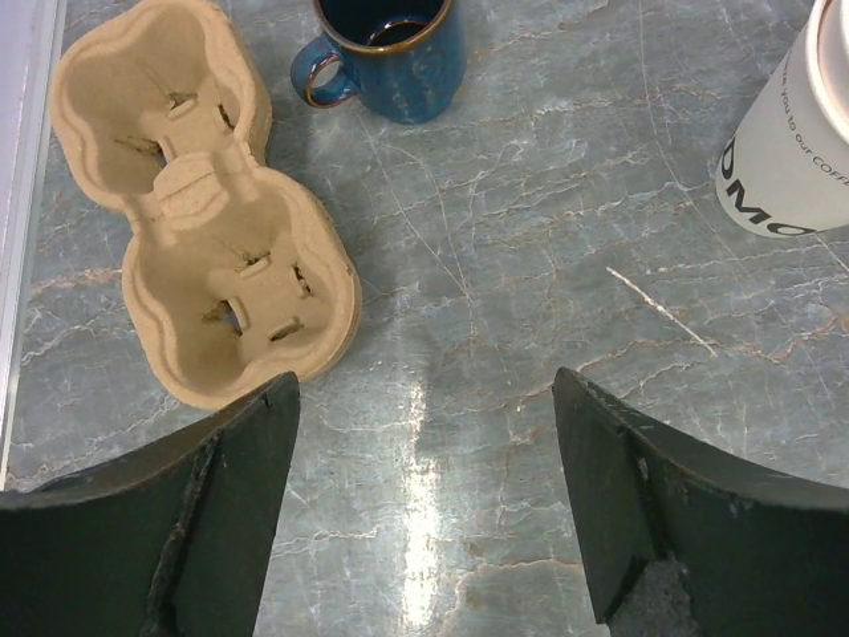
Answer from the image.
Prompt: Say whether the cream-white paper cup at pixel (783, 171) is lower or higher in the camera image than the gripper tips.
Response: higher

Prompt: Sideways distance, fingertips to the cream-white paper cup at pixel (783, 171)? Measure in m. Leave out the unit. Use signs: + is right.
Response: 0.139

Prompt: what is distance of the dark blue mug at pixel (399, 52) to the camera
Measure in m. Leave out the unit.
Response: 0.221

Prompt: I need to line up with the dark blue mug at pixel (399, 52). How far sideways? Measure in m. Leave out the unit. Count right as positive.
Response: -0.012

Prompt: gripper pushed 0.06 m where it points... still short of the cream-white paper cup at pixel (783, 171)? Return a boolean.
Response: true

